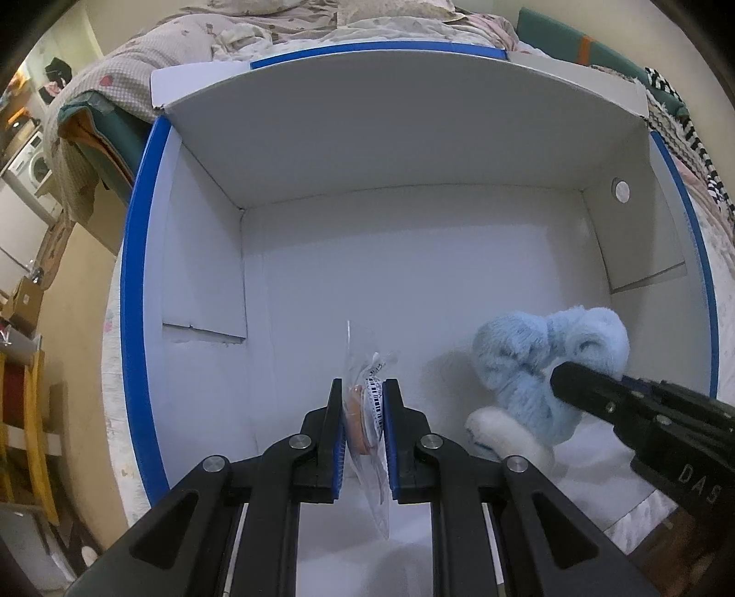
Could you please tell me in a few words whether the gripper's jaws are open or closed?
Slightly open, with a narrow gap
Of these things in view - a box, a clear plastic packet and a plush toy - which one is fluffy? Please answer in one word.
Toy
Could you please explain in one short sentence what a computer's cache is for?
A cache keeps frequently used data close at hand so that it can be accessed more quickly.
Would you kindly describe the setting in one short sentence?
It is an indoor living space, with a large white box resting on patterned fabric.
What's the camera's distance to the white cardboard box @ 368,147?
16.1 cm.
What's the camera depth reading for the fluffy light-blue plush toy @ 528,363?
14.9 cm.
